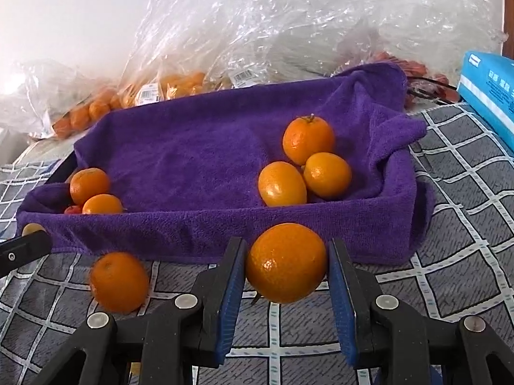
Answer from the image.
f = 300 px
1. Would the large orange at (287,258) be narrow enough for fingers opened to 2 centimetres? Write 1 for yes and 0 for no.
0
2. When the large orange at (287,258) is moved over to the purple towel at (183,163), does it end up farther from the camera or closer to it?
Farther
3. From the blue tissue pack at (498,81) to the purple towel at (183,163): what is the 3D move in camera-relative left/right, up/down and forward/back? Answer in cm.
Left by 30.1 centimetres, down by 7.8 centimetres, forward by 5.6 centimetres
4. Which way along the image's horizontal axis does the blue tissue pack at (498,81) need to go to meet the large orange at (287,258)? Reply with left or right.
Left
5. In the displayed image, does the large orange at (287,258) lie down or up relative to the blue tissue pack at (498,81)?
Down
